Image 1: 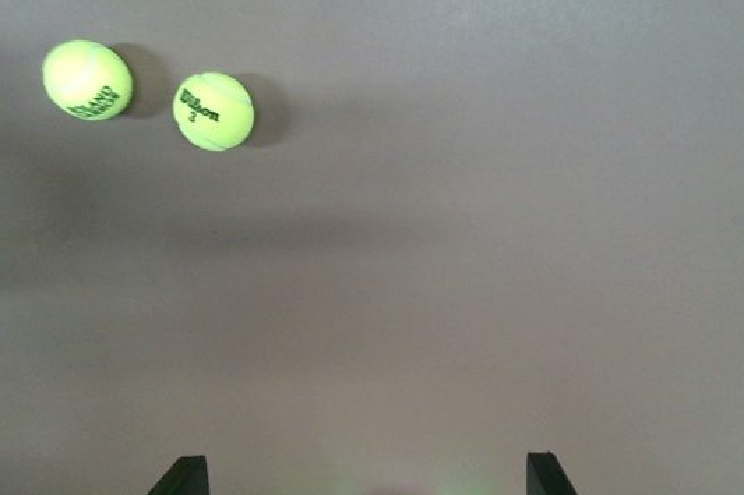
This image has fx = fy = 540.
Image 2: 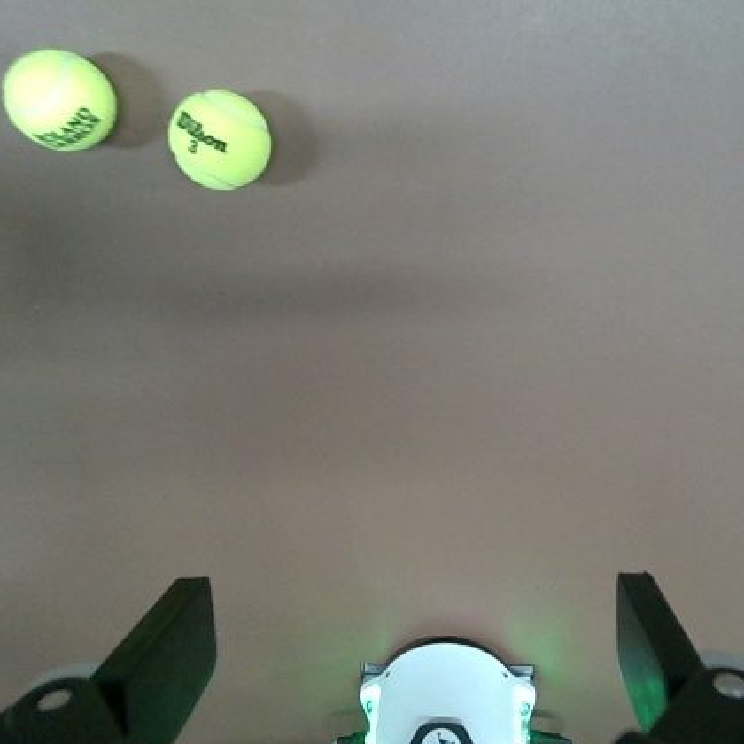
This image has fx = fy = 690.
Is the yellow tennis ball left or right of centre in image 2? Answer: left
